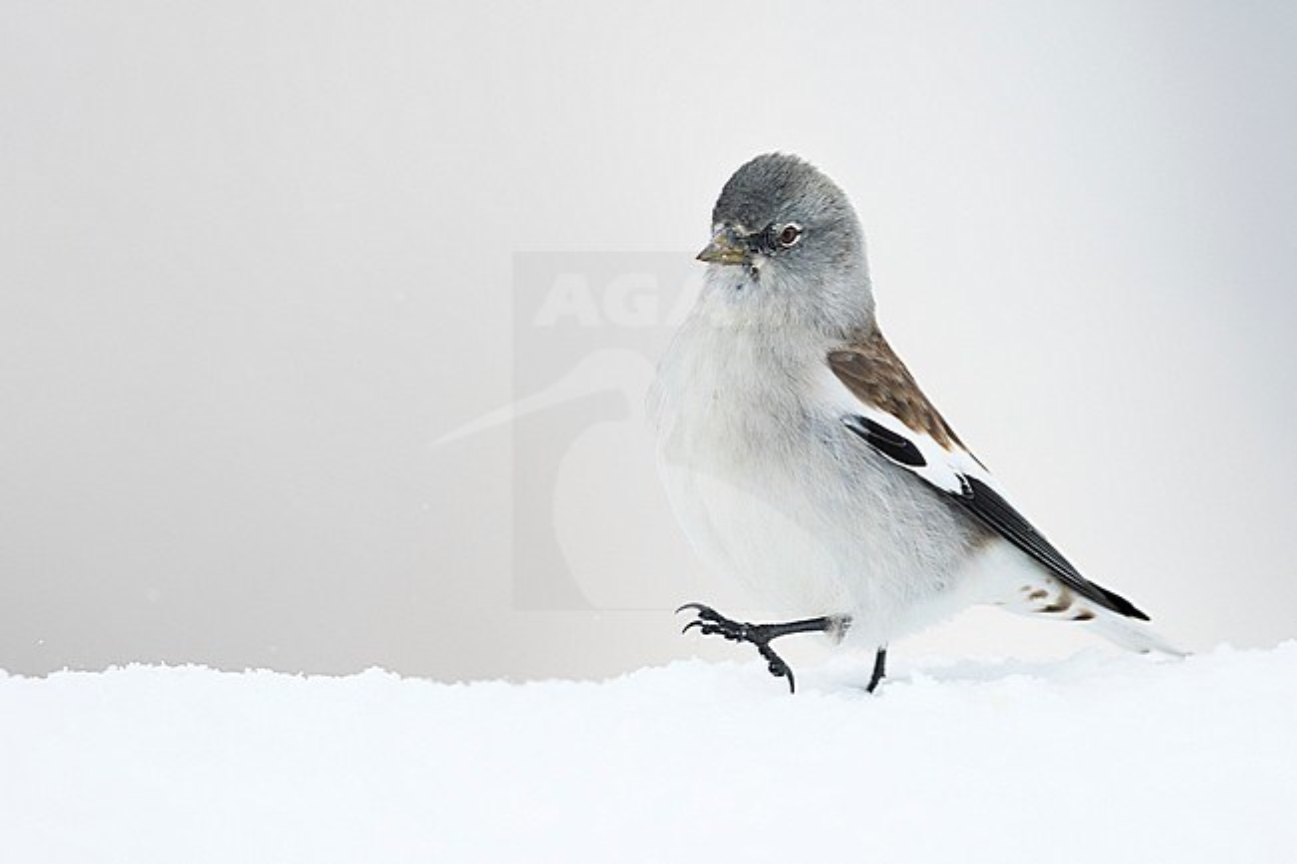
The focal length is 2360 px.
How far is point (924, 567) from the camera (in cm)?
58.5
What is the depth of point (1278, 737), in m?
0.52
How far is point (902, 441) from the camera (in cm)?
58.5
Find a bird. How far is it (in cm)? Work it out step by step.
Position in the image: (833, 445)
Opposite edges: (713, 210), (944, 617)
Apparent size = sqrt((944 - 713)**2 + (617 - 210)**2) = 468 px
Actual size ~ 11.6 cm
Distance = focal length * actual size / apparent size = 2360 * 11.6 / 468 = 58.5 cm
